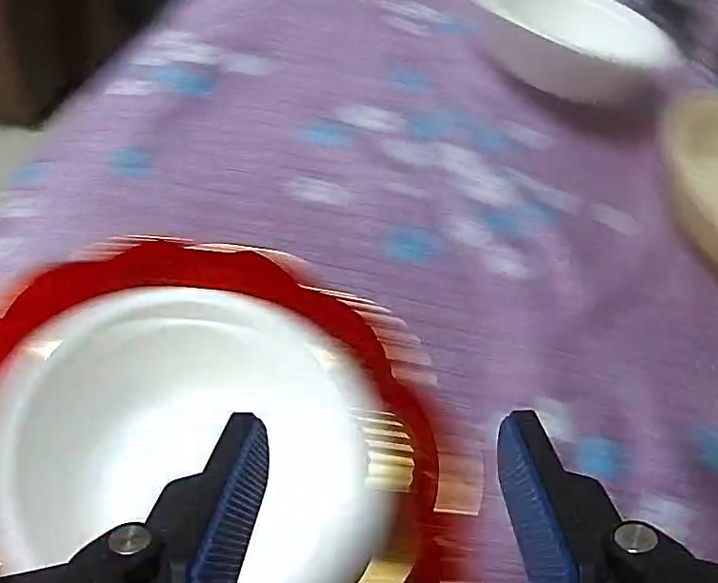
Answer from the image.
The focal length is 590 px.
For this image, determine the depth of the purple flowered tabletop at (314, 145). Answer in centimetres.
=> Around 32.5 cm.
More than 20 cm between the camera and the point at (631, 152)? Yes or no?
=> Yes.
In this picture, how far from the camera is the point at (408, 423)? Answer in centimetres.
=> Around 20.3 cm.
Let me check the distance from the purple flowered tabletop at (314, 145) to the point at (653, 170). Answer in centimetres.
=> Around 22.2 cm.
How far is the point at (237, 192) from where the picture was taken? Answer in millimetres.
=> Around 300 mm.
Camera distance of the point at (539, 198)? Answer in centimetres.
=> Around 32.1 cm.
